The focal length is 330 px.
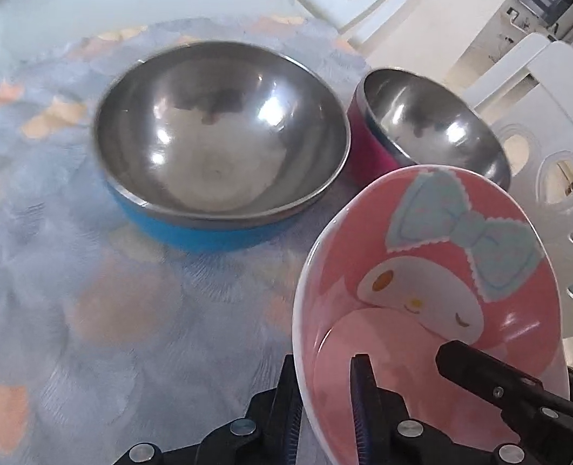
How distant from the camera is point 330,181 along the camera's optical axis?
0.136m

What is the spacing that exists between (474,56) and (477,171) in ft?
12.723

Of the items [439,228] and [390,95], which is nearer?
[439,228]

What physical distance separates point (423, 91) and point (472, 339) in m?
0.175

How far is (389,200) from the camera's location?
0.126 metres

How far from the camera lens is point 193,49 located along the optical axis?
0.522ft

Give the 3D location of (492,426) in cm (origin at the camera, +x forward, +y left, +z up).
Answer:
(11.6, -9.8, -9.1)

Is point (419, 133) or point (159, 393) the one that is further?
point (419, 133)

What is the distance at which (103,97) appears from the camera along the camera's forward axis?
5.10 inches

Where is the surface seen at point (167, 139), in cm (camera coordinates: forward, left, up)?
(16.5, 6.4, 5.0)

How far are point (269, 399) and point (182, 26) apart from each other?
1.184 feet

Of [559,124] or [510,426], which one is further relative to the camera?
[559,124]

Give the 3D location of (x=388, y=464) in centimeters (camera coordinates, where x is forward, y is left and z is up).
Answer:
(6.1, -2.3, -5.4)

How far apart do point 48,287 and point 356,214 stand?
157mm

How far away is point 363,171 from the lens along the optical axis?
0.191m

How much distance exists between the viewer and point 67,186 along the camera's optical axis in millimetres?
172

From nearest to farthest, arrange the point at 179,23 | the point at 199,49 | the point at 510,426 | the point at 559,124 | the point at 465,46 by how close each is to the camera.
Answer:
the point at 510,426
the point at 199,49
the point at 559,124
the point at 179,23
the point at 465,46

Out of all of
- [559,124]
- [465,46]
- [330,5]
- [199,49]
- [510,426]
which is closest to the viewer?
[510,426]

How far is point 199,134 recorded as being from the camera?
17.6cm

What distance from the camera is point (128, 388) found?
130 mm

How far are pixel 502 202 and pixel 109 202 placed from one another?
8.18 inches

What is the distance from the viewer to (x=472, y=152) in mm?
211
